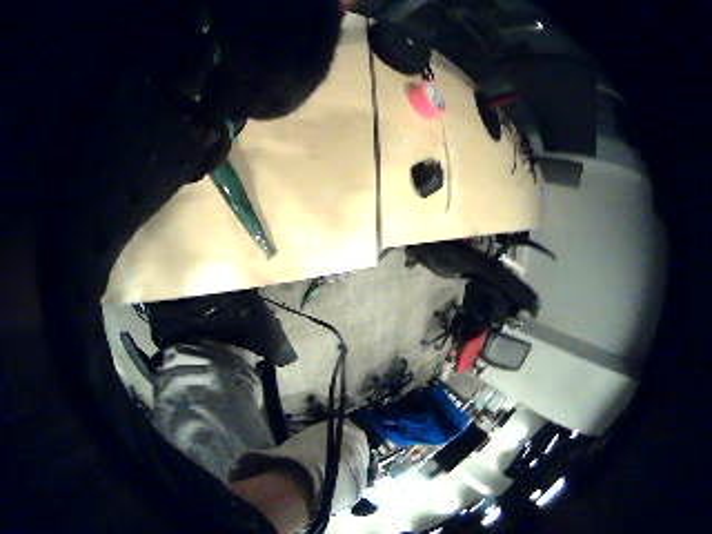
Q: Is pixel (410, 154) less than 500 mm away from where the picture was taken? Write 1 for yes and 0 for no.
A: 1
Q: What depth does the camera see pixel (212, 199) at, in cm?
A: Approximately 20.0 cm.
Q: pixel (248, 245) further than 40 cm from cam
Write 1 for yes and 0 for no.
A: 0
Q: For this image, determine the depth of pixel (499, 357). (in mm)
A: Approximately 1648 mm.
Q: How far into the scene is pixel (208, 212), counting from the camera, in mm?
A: Approximately 200 mm.
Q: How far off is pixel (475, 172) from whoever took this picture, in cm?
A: Approximately 45.6 cm.
